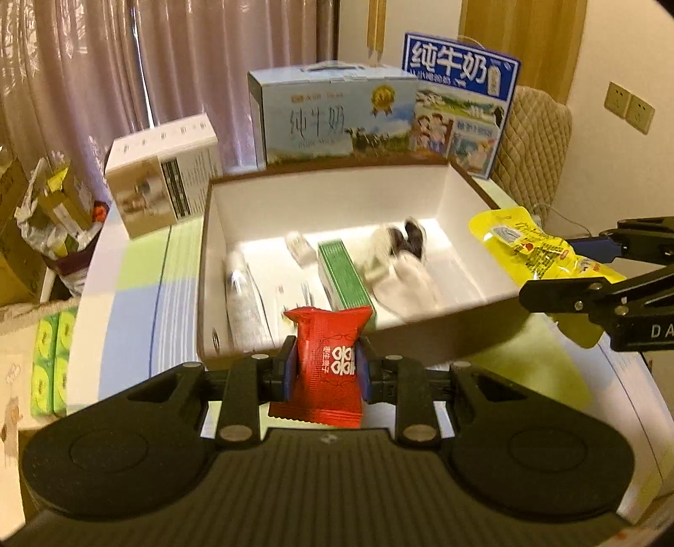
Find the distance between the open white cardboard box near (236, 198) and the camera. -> 39 cm.
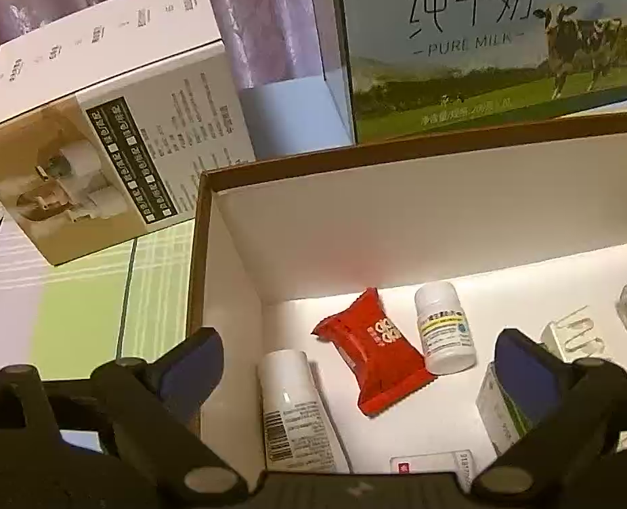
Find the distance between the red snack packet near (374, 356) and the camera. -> 27 cm.
